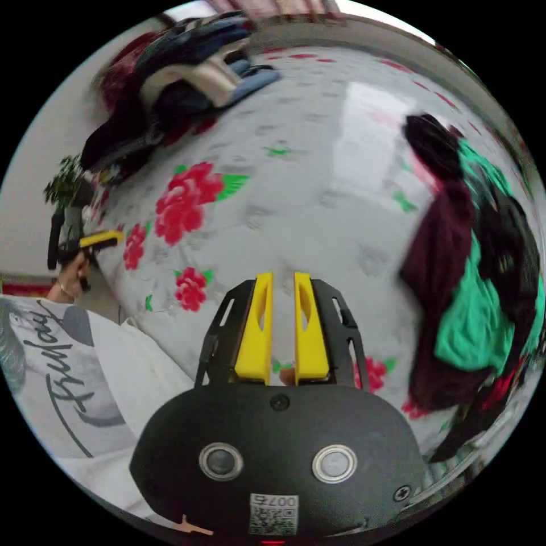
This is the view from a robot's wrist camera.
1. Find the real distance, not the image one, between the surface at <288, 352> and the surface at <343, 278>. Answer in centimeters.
15.7 cm
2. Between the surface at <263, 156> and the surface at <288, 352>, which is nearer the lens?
the surface at <288, 352>
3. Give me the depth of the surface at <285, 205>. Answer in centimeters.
28.6 cm
